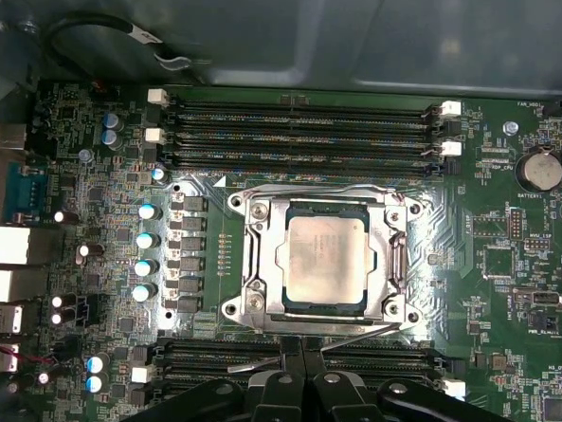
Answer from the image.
<question>How far away does the point at x=471, y=101 sit from the point where this was shot?
(A) 42 mm
(B) 93 mm
(C) 205 mm
(D) 451 mm</question>
<answer>C</answer>
<question>If I'm looking through this camera, how far away is the point at x=488, y=228?
(A) 387 mm
(B) 199 mm</question>
<answer>B</answer>
<question>Distance from the point at x=530, y=22 to the cpu cover at x=258, y=262?
(A) 251 mm
(B) 92 mm
(C) 152 mm
(D) 415 mm</question>
<answer>C</answer>
<question>How far is the cpu cover at x=258, y=262 from me, looking through this camera?
(A) 192 mm
(B) 111 mm</question>
<answer>A</answer>
<question>the depth at the point at x=104, y=306?
(A) 825 mm
(B) 193 mm
(C) 399 mm
(D) 93 mm</question>
<answer>B</answer>
